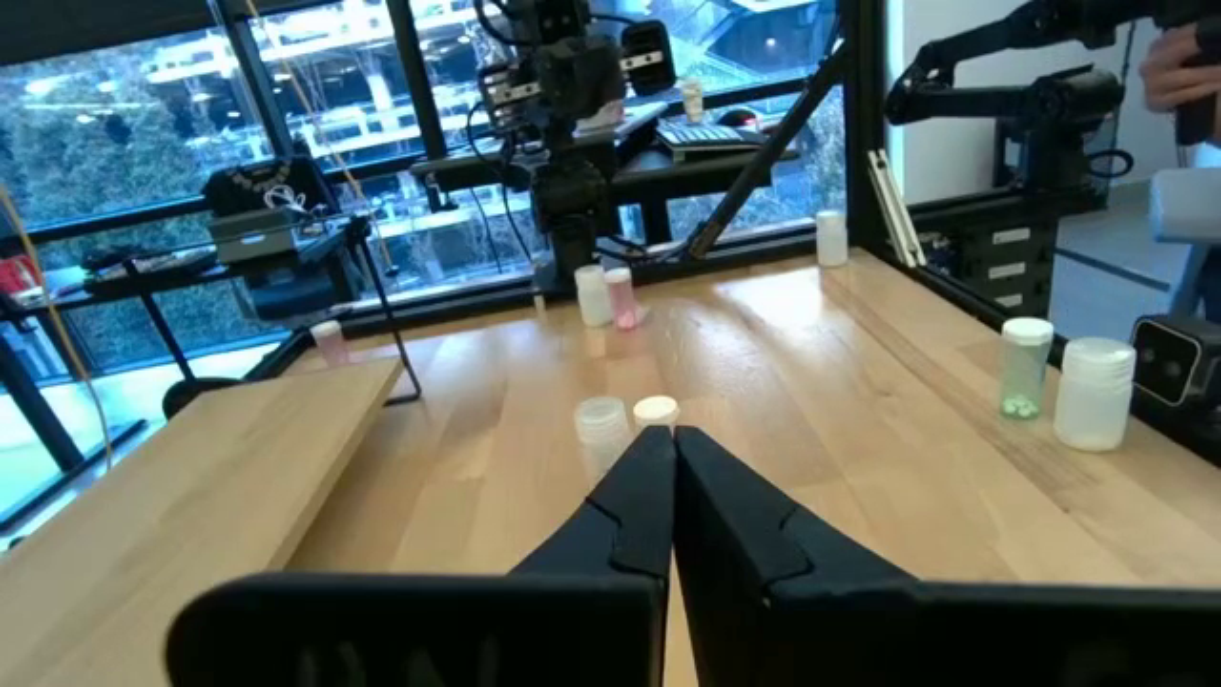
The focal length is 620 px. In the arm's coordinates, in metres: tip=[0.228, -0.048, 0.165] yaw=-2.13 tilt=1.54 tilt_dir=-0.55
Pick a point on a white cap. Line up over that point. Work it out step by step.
White cap: pixel (1027, 331)
Spot straight below the gripper: below the image
Error right in the image ~ 0.227 m
Error up in the image ~ 0.261 m
Image right, in the arm's axes = (cos(yaw), sin(yaw)) = (cos(-2.13), sin(-2.13)) = (-0.531, -0.848)
Image up, in the arm's axes = (-sin(yaw), cos(yaw)) = (0.848, -0.531)
Move = error right * image right + error up * image up = 0.227 * (-0.531, -0.848) + 0.261 * (0.848, -0.531) = (0.101, -0.331) m
New position = tip + move = (0.228, -0.048) + (0.101, -0.331) = (0.329, -0.379) m
Distance to move = sqrt(0.101**2 + (-0.331)**2) = 0.346 m
Lined up before the move (within 0.02 m)? 0.346 >= 0.02, so no
